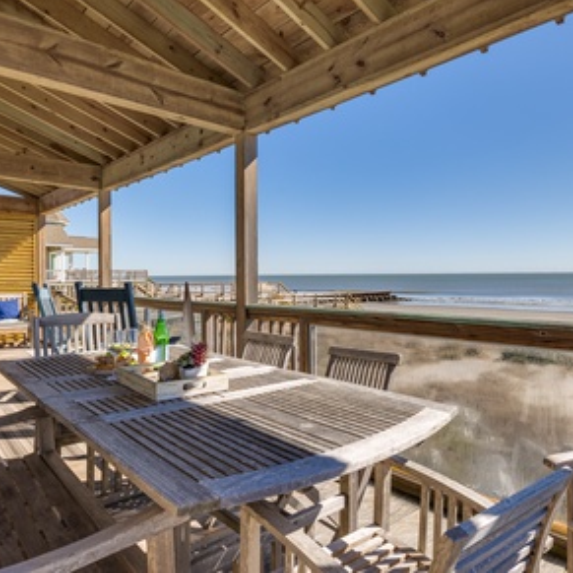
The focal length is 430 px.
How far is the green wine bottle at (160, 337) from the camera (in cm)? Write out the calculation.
Edge pixels: (161, 312), (161, 363)
Actual span ≈ 22.7 cm
Span in pixels = 363 − 312 = 51 px
Depth = focal length × actual span / span in pixels = 430 × 22.7 / 51 = 191.4 cm
